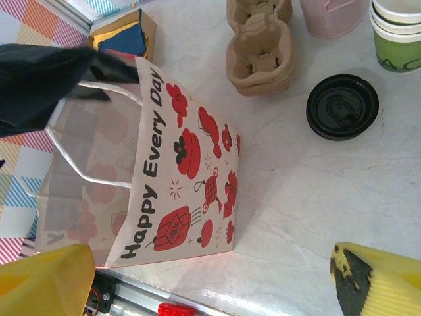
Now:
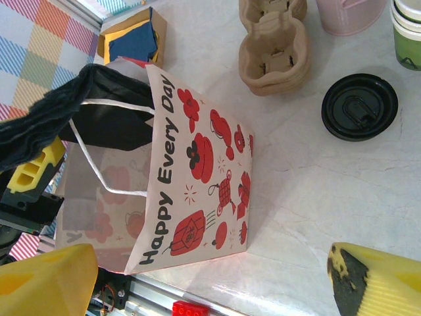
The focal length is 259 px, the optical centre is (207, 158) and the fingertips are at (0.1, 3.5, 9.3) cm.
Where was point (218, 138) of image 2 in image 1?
[205, 135]
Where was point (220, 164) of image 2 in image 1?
[207, 161]
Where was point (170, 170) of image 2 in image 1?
[156, 163]
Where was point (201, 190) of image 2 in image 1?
[187, 186]
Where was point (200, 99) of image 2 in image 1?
[189, 96]
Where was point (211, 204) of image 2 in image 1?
[197, 200]
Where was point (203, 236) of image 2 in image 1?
[188, 233]
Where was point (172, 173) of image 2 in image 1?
[158, 167]
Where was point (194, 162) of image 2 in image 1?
[181, 157]
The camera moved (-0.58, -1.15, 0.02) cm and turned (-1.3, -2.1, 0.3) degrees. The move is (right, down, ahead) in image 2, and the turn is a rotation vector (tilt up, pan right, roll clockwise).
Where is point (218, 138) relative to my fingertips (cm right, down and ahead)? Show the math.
In image 1: (205, 135)
Lens distortion: small
Without the rotation = (205, 135) rotated by (1.3, 2.1, -0.3) degrees = (214, 129)
Parallax in y = 129 − 138 = -9 px, too small to triangulate
Depth ≈ 33.3 cm
Right of the camera = (x − centre x) × depth / focal length = (218 − 207) × 33.3 / 259 = 1.4 cm
Down from the camera = (y − centre y) × depth / focal length = (138 − 158) × 33.3 / 259 = -2.6 cm
Offset = (right, down, depth) − fingertips = (1.4, -2.6, 33.3) − (0.1, 3.5, 9.3) = (1.3, -6.1, 24.0) cm
Is that point where the fingertips would close? no
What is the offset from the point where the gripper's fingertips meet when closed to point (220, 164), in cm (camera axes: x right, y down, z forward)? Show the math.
In image 1: (207, 161)
Lens distortion: small
Without the rotation = (207, 161) rotated by (1.3, 2.1, -0.3) degrees = (216, 155)
Parallax in y = 155 − 164 = -9 px, too small to triangulate
Depth ≈ 33.2 cm
Right of the camera = (x − centre x) × depth / focal length = (220 − 207) × 33.2 / 259 = 1.7 cm
Down from the camera = (y − centre y) × depth / focal length = (164 − 158) × 33.2 / 259 = 0.8 cm
Offset = (right, down, depth) − fingertips = (1.7, 0.8, 33.2) − (0.1, 3.5, 9.3) = (1.6, -2.7, 23.9) cm
Is that point where the fingertips would close? no
